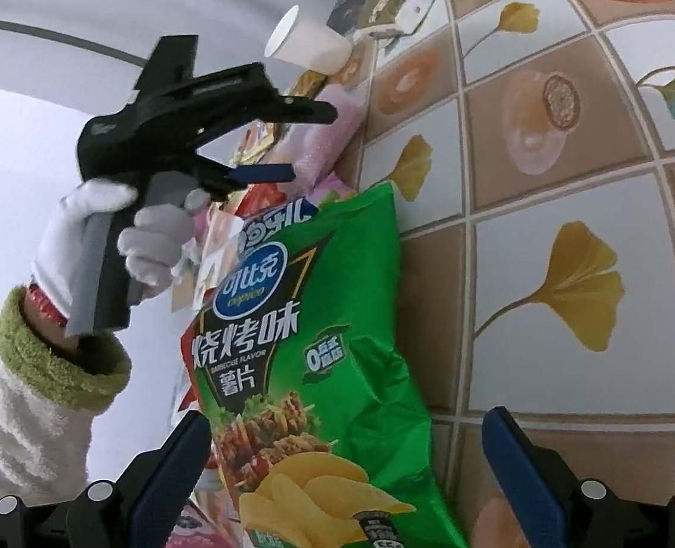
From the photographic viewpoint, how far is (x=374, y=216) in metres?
0.191

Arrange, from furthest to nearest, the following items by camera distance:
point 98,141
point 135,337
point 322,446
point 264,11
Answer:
point 135,337, point 264,11, point 98,141, point 322,446

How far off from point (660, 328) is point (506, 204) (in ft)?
0.279

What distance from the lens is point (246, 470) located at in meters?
0.151

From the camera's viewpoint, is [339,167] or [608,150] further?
[339,167]

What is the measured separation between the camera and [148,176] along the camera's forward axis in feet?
0.646

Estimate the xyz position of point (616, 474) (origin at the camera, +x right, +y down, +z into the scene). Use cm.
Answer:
(8.6, 5.8, 7.6)

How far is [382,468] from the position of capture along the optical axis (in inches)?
4.85

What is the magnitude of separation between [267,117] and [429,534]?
0.215 metres

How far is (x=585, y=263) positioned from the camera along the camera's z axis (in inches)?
4.36

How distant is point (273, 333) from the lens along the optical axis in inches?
6.52

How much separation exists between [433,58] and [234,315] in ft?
0.722

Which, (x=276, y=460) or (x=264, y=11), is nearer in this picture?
(x=276, y=460)

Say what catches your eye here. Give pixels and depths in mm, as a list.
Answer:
- green chip bag [314,379]: 145 mm

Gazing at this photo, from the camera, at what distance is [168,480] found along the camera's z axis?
74 mm

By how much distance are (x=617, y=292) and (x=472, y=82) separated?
0.151 meters

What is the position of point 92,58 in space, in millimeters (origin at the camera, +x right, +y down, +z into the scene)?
(-913, -850, 981)

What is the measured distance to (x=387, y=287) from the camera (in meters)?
0.165
